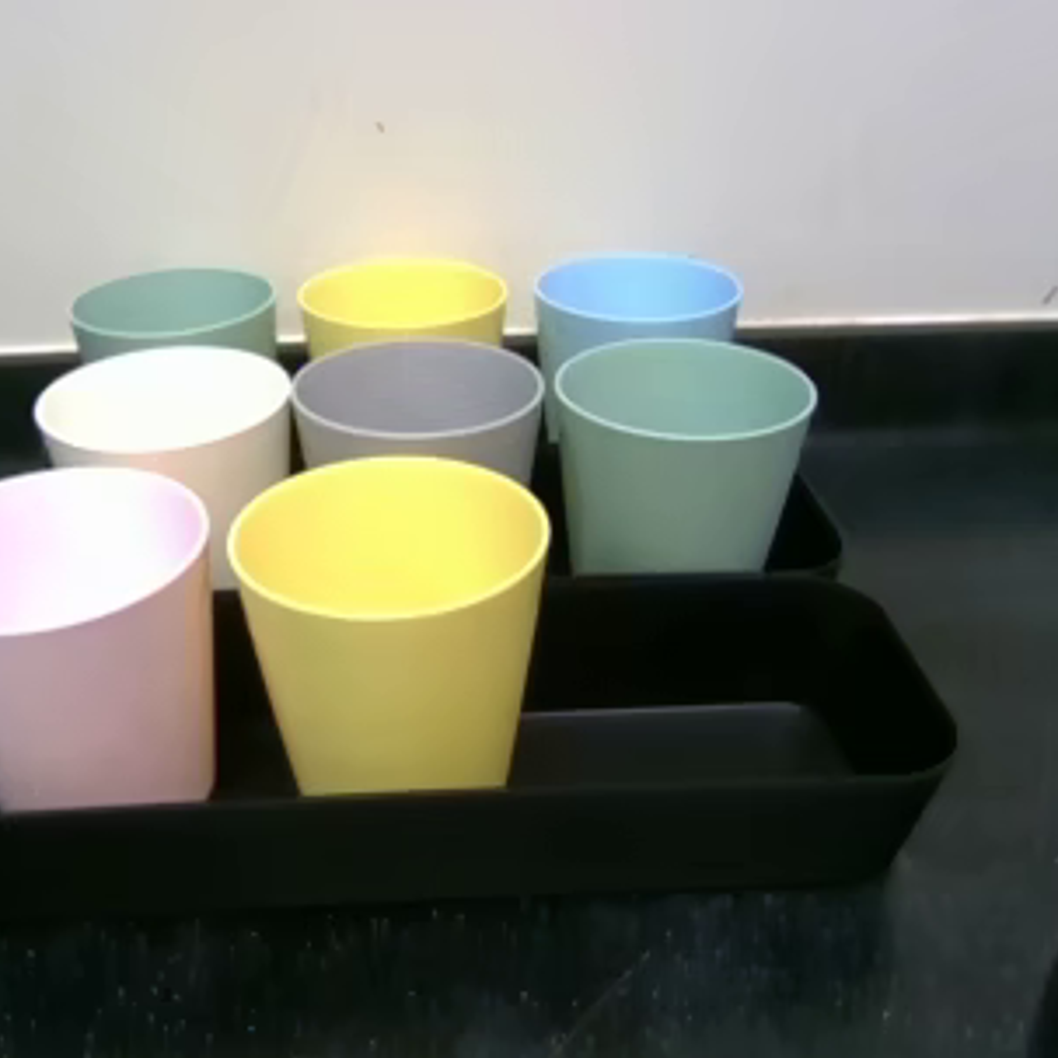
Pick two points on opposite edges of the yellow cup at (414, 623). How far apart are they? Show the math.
Actual size ~ 6.6 cm
Opposite edges: (253, 631), (536, 617)
Size in the image = sqrt((536 - 253)**2 + (631 - 617)**2) = 283 px
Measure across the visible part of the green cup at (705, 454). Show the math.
Actual size ~ 7.0 cm
Opposite edges: (564, 458), (798, 453)
Size in the image = sqrt((798 - 564)**2 + (458 - 453)**2) = 234 px
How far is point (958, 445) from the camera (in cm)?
50.2
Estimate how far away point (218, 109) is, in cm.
46.1
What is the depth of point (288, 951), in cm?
28.1
